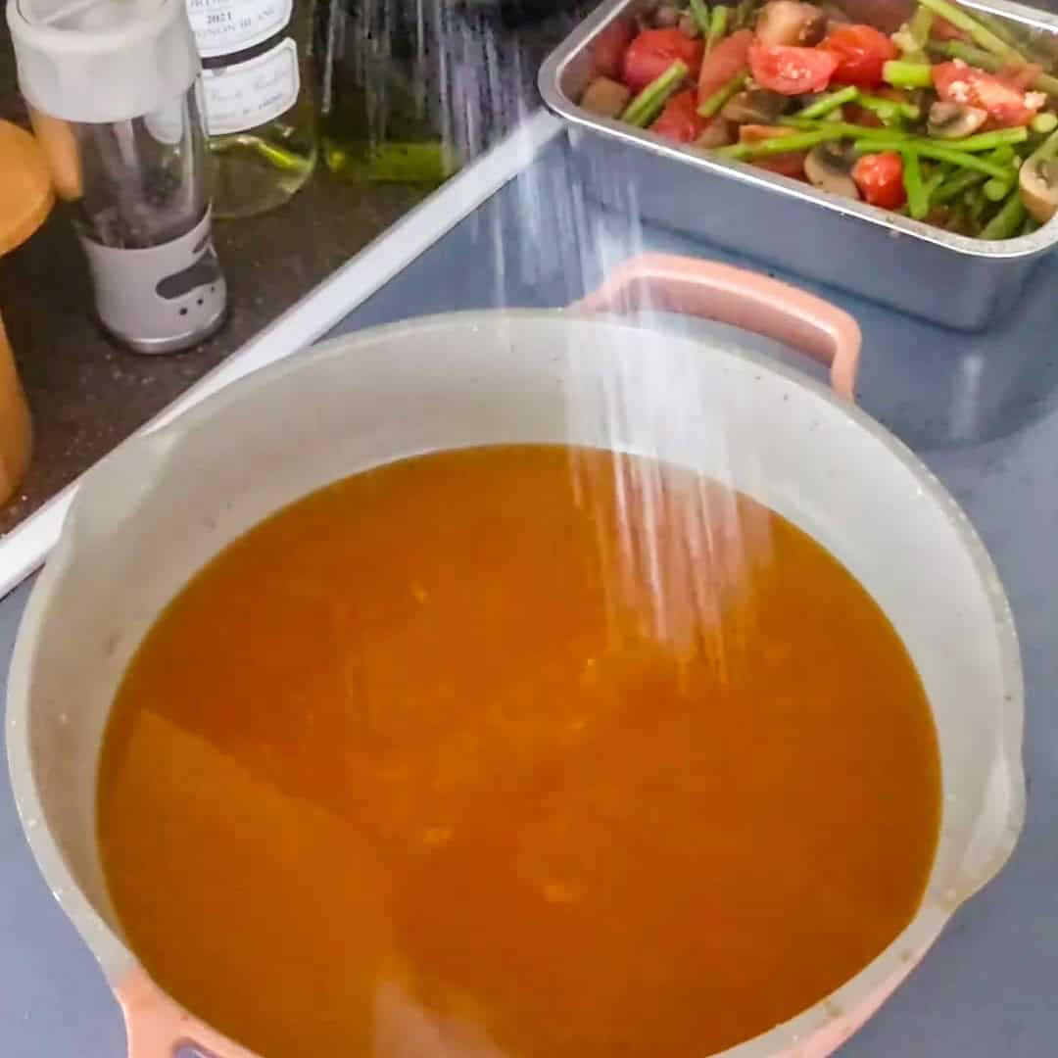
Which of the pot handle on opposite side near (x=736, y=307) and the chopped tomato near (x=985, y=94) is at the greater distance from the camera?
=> The chopped tomato.
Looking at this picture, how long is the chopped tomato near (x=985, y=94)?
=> Roughly 4.3 centimeters.
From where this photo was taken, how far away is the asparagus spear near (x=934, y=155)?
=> Roughly 86.2 centimeters.
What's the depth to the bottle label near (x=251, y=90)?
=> Roughly 85.5 centimeters.
